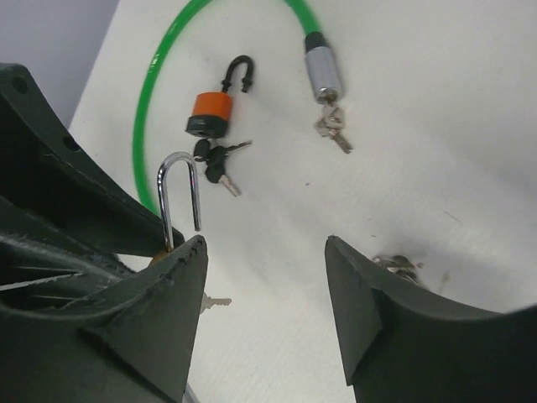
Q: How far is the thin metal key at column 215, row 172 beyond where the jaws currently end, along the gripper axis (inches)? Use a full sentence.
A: Only counting the approach direction, the thin metal key at column 215, row 172 is forward of the fingertip plane by 5.9 in.
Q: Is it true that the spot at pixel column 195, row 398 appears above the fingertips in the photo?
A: No.
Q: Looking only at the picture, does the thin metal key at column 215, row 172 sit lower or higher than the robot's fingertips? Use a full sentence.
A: The thin metal key at column 215, row 172 is higher in the picture.
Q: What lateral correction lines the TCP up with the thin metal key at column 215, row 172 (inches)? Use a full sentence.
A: Measured left/right from the fingertips, the thin metal key at column 215, row 172 sits 2.1 in left.
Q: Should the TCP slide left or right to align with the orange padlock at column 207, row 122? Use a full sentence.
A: The side of the gripper that the orange padlock at column 207, row 122 is on is the left.
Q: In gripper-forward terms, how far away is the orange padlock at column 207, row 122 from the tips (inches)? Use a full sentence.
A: Moving straight along its axis, the tool tip reaches the level of the orange padlock at column 207, row 122 after 7.1 in.
